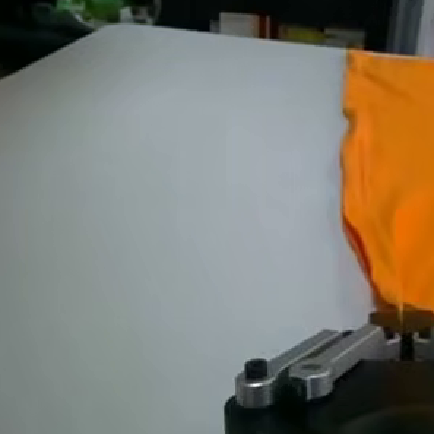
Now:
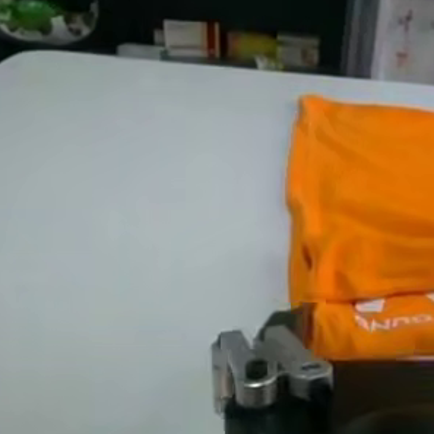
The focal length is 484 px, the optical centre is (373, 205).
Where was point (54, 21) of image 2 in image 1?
[122, 12]
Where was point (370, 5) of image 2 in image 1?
out of view
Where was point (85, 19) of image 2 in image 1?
[149, 11]
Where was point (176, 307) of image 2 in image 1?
[244, 211]
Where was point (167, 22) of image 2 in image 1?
[222, 15]
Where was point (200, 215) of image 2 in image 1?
[262, 151]
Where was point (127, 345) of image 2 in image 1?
[208, 233]
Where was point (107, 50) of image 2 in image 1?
hidden
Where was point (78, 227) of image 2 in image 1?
[164, 153]
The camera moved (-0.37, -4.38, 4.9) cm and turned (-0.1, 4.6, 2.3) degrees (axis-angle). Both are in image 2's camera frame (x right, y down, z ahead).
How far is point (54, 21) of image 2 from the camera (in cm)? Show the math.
Same point in image 1: (122, 12)
Lens distortion: small
Corrected for the turn = (122, 12) rotated by (0.1, -4.6, -2.3) degrees = (62, 13)
Shift in x = 62 - 54 = 8 px, too small to triangulate
Depth by eye ≈ 137.7 cm
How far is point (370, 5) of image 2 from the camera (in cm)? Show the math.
Same point in image 1: out of view, so can't triangulate
Depth by eye ≈ 143.2 cm
